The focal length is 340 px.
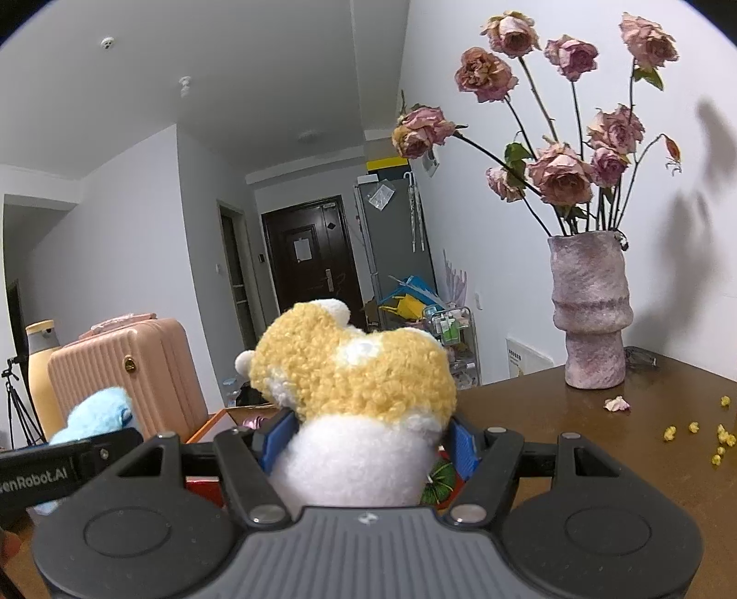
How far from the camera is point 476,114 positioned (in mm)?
1152

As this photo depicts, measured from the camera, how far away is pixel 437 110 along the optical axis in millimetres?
308

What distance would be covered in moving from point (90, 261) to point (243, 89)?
7.088 ft

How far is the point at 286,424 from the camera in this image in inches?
4.68

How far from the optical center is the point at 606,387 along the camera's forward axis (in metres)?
0.439

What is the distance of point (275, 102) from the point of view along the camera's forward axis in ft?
8.495

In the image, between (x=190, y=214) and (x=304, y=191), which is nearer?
(x=190, y=214)

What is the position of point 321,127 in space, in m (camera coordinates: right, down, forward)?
(-0.547, -2.347, 3.395)

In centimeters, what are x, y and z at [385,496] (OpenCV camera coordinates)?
(0.5, 5.0, 9.7)

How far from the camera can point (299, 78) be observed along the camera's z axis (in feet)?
7.426

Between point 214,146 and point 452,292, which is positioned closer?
point 452,292

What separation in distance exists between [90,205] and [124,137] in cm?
80.5

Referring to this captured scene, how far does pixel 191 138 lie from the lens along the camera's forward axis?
104.01 inches

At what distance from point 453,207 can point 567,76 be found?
172.0cm

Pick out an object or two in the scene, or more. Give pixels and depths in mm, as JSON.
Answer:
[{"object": "blue plush", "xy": [99, 410], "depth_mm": 152}, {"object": "yellow-and-white plush toy", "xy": [355, 383], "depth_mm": 119}]

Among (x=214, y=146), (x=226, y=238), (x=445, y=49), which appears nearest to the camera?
(x=445, y=49)

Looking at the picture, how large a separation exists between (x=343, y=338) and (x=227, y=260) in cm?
365.7

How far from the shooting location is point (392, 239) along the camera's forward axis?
9.810 ft
